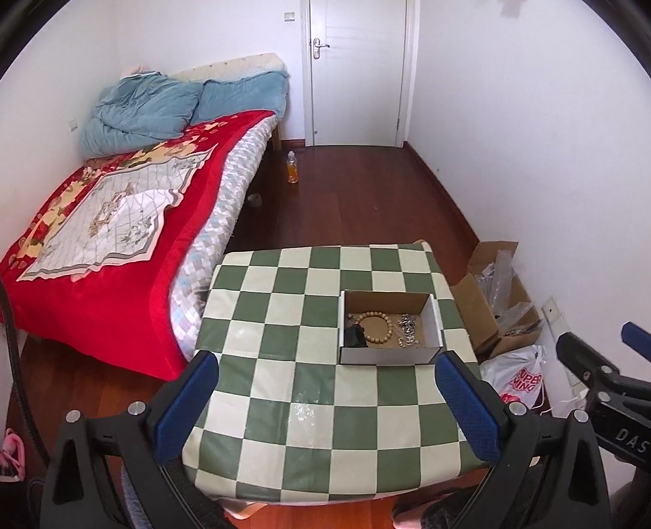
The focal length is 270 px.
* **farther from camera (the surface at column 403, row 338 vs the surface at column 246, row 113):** surface at column 246, row 113
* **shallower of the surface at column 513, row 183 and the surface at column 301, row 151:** surface at column 513, row 183
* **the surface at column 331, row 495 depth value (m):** 0.3
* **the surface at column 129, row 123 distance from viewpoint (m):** 1.2
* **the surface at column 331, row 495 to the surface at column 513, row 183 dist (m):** 1.2
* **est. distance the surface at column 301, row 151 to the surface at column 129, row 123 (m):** 1.5
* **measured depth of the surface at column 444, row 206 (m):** 1.6
